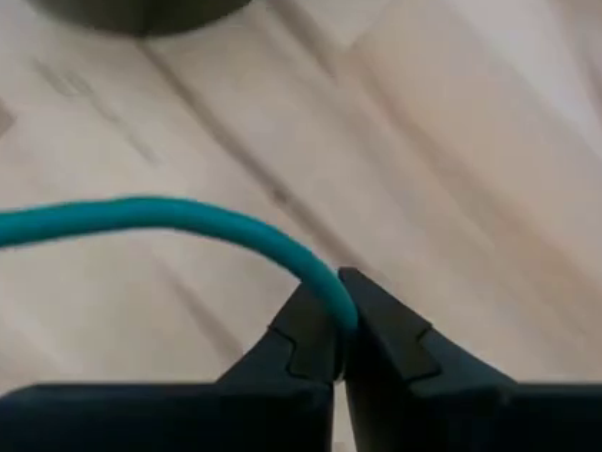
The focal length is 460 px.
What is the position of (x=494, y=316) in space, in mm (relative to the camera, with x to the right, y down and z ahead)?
(63, 30, 153)

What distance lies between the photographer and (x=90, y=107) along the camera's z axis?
5.55 inches

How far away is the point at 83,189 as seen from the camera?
0.141 meters

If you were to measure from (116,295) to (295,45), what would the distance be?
9.7 centimetres

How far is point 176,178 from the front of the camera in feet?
0.470

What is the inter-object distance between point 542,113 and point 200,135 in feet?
0.372

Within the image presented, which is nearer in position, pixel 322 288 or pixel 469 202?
pixel 322 288

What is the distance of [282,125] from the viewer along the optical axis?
0.147 meters

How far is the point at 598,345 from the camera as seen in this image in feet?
0.512

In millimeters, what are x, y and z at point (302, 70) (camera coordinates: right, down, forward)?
(0, -50, 148)

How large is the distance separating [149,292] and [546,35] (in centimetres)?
15.6

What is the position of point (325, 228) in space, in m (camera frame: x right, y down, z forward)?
(0.008, 0.001, 0.148)

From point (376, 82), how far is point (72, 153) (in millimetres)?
99

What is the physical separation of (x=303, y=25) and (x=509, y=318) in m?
0.117

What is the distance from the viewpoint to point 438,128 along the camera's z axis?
0.498 ft

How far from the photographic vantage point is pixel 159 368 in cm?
14.2

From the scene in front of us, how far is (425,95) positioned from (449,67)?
1.3cm

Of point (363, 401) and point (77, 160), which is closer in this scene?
point (363, 401)

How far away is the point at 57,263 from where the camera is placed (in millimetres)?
139

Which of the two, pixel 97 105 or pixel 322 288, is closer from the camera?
pixel 322 288

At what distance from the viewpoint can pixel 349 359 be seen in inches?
3.41
